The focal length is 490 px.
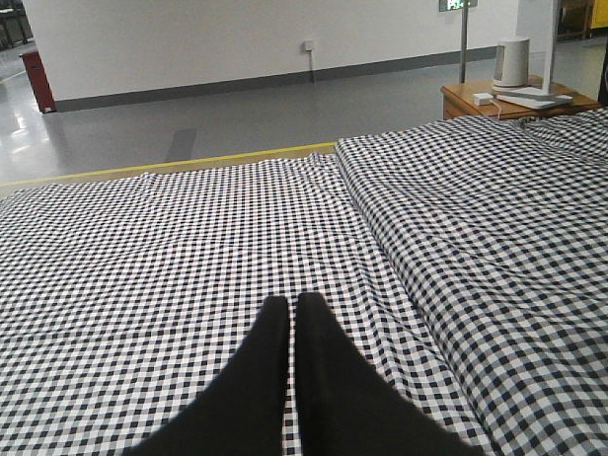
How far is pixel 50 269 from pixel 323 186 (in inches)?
26.05

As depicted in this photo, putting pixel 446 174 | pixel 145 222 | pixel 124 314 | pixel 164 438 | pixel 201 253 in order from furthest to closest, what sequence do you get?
pixel 145 222 > pixel 446 174 > pixel 201 253 > pixel 124 314 > pixel 164 438

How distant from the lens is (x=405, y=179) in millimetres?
1120

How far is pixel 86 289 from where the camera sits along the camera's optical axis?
951 millimetres

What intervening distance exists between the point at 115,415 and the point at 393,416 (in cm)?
68.6

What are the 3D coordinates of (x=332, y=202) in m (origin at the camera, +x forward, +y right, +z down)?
(1.180, 0.068, -0.061)

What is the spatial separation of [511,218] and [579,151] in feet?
1.416

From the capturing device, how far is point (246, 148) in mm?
3096

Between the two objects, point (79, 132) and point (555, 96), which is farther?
point (79, 132)

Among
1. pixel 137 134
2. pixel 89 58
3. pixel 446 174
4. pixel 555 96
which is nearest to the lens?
pixel 446 174

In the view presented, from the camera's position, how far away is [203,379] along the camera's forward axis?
0.713m

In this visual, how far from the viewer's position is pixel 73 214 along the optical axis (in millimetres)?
1283

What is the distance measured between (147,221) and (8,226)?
39.0cm

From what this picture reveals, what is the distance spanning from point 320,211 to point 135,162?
2255 millimetres

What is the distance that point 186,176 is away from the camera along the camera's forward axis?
57.21 inches

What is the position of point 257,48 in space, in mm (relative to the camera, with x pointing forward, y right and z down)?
(4379, -427, -1632)

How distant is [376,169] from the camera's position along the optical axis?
1195 millimetres

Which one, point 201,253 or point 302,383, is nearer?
point 302,383

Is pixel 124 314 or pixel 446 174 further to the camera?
pixel 446 174

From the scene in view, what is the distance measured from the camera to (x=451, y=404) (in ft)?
2.096

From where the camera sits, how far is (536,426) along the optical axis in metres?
0.523

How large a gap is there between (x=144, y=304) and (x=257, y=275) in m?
0.210

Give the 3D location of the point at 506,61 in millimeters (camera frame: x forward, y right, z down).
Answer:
(1816, 751, -618)
